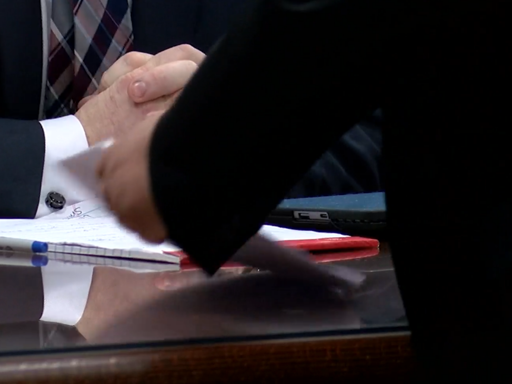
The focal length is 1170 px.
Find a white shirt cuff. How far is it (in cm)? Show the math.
Location: (55, 153)
Edges: (54, 211), (66, 116)
Apparent size = √((66 − 54)² + (211 − 116)²) = 96 px
Real size ≈ 10.2 cm
Distance = focal length × real size / apparent size = 1170 × 10.2 / 96 = 124.3 cm
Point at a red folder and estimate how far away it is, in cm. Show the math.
Location: (316, 250)
Edges: (166, 253), (378, 245)
Apparent size = √((378 − 166)² + (253 − 245)²) = 212 px
Real size ≈ 18.4 cm
Distance = focal length × real size / apparent size = 1170 × 18.4 / 212 = 101.5 cm
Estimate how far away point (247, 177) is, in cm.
73.8
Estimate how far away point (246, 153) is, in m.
0.732
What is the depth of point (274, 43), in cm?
71.3
